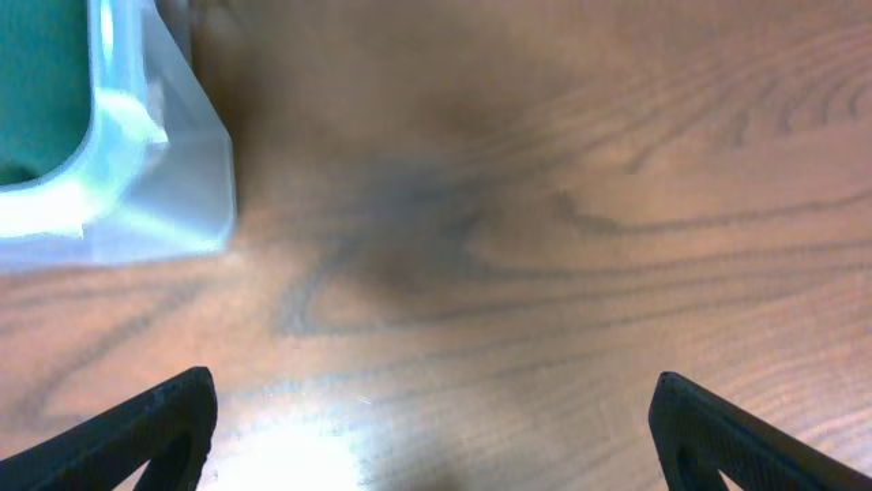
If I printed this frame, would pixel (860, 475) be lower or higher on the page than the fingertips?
Lower.
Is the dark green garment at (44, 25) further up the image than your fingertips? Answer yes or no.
Yes.
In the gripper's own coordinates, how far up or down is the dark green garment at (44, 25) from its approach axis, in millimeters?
76 mm up.
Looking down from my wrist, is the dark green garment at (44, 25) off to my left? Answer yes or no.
Yes.
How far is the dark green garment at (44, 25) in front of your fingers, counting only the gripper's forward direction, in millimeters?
77 mm.
